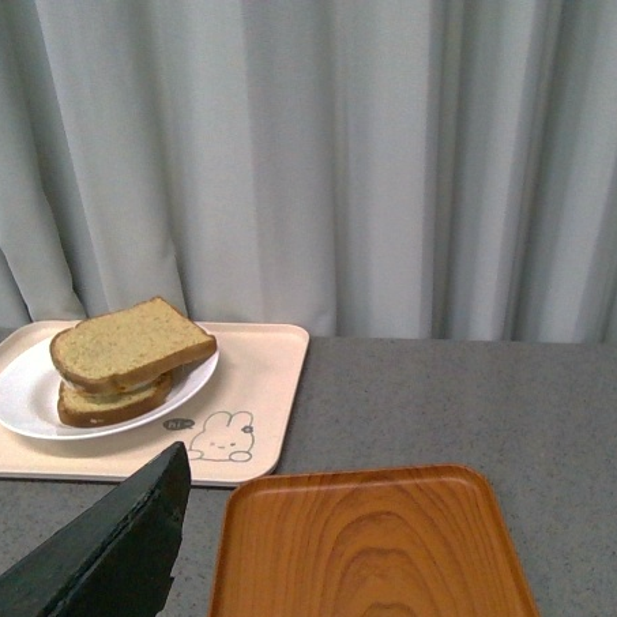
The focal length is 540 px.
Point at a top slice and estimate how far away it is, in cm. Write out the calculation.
Pixel: (113, 353)
Edge pixels: (59, 372), (193, 323)
Span in pixels = sqrt((193 - 59)**2 + (372 - 323)**2) = 143 px
Real span ~ 13.6 cm
Distance = focal length * real span / span in pixels = 540 * 13.6 / 143 = 51.4 cm
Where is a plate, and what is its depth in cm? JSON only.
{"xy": [25, 387], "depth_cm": 58.6}
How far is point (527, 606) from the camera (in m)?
0.367
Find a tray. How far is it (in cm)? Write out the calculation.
Pixel: (398, 559)
Edge pixels: (218, 559), (518, 559)
Span in pixels = 518 - 218 = 300 px
Real span ~ 22.2 cm
Distance = focal length * real span / span in pixels = 540 * 22.2 / 300 = 40.0 cm
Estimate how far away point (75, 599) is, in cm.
6.6
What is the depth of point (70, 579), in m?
0.066
